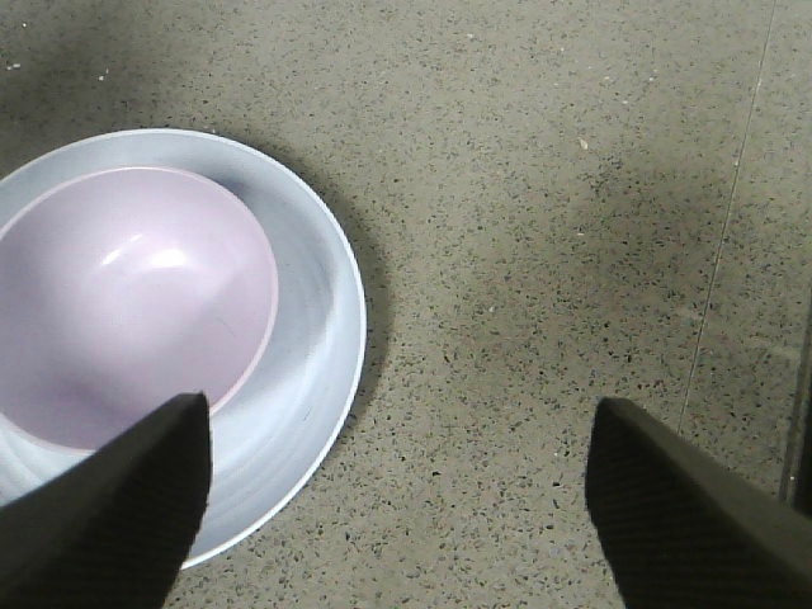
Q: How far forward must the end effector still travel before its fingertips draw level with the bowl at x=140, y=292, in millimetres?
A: 208 mm
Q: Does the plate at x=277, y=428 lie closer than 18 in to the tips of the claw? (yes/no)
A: Yes
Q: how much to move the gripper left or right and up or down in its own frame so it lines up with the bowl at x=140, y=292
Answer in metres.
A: Left by 0.137 m, then down by 0.053 m
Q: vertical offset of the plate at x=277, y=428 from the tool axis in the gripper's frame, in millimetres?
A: Down by 108 mm
